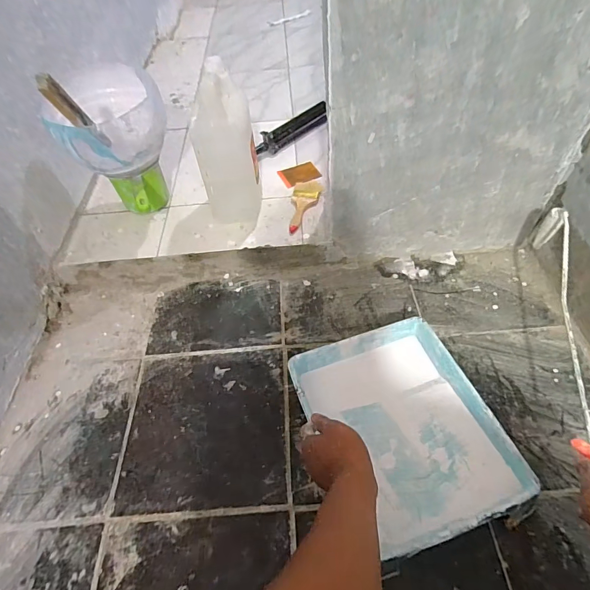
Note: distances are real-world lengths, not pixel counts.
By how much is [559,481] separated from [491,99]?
0.64 metres

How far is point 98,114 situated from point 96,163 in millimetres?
230

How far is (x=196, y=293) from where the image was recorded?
2.984 feet

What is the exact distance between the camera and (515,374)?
2.386ft

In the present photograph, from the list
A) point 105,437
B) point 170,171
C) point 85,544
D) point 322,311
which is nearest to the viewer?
point 85,544

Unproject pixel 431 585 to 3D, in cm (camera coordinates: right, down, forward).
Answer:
(19.4, 41.3, 53.5)

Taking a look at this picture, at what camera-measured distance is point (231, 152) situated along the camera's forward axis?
787mm

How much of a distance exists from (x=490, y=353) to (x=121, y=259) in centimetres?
84.6

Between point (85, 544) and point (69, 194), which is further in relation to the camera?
point (69, 194)

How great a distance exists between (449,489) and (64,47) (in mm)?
1376

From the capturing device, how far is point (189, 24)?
1.87m

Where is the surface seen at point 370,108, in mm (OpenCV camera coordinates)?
(129, -319, 644)

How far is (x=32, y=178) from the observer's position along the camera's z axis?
85.0 cm

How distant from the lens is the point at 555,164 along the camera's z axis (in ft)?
2.43

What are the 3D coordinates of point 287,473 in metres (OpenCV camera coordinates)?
(-0.012, 0.305, 0.642)

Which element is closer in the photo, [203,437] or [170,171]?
[203,437]

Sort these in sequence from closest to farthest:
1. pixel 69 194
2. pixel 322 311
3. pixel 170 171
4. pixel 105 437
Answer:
pixel 105 437 → pixel 322 311 → pixel 69 194 → pixel 170 171

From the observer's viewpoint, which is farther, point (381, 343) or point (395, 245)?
point (395, 245)

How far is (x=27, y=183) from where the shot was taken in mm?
833

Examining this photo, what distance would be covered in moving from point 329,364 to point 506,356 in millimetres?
360

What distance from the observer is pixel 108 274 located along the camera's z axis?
0.91 metres

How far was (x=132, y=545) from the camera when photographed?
0.60 m

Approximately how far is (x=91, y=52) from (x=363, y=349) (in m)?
1.22
